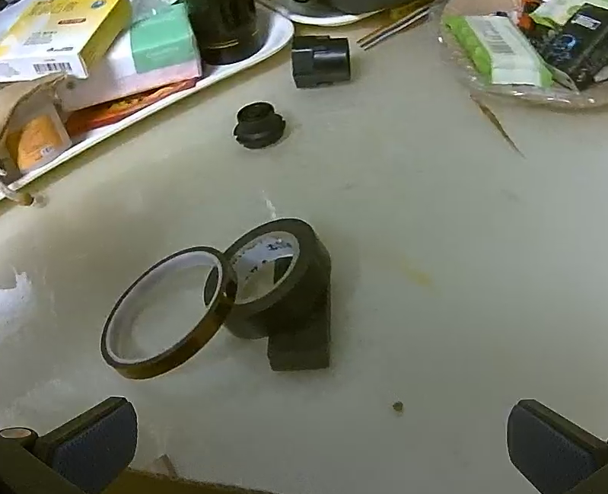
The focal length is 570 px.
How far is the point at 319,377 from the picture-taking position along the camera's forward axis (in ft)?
0.97

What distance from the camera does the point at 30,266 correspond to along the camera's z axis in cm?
39.7

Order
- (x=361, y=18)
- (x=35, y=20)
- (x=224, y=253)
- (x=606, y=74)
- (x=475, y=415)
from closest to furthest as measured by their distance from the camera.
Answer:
(x=475, y=415) → (x=224, y=253) → (x=606, y=74) → (x=35, y=20) → (x=361, y=18)

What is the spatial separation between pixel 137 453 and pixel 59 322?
119mm

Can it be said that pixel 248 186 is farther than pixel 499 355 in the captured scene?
Yes

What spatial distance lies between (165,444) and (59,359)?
0.10m

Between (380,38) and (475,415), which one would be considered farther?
(380,38)

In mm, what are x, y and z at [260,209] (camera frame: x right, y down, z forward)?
(-30, -26, 390)

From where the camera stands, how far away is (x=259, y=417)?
28.7 cm

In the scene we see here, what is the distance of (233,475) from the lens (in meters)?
0.27

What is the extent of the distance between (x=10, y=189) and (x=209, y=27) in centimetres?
23.3

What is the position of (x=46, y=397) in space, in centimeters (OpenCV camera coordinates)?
(-15.9, 9.1, 31.7)

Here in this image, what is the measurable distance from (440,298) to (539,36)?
0.950 feet

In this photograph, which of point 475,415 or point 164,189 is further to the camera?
point 164,189

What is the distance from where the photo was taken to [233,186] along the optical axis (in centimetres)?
41.1

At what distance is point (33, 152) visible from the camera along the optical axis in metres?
0.43

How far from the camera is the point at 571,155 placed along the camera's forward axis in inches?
14.67

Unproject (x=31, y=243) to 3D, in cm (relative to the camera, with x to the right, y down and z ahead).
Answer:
(-21.6, -0.4, 41.6)

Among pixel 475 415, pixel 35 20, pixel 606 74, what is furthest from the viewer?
pixel 35 20

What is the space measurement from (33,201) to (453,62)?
37.5 cm

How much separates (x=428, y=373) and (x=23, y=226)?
34.1 cm

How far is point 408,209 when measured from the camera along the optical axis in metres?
0.37

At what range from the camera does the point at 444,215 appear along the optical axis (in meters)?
0.36
